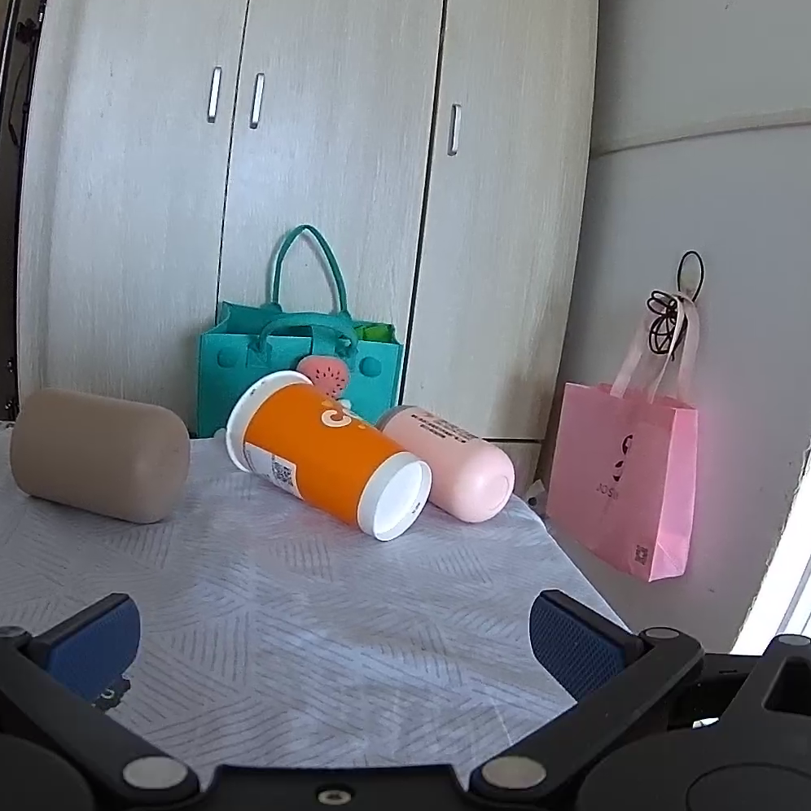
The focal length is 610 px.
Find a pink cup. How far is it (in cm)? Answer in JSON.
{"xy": [448, 462], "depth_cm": 41.5}
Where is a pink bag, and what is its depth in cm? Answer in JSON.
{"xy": [627, 488], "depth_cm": 84.5}
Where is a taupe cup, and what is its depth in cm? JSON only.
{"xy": [102, 454], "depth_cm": 34.2}
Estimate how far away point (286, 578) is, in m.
0.330
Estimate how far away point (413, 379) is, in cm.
110.8
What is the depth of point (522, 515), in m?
0.451
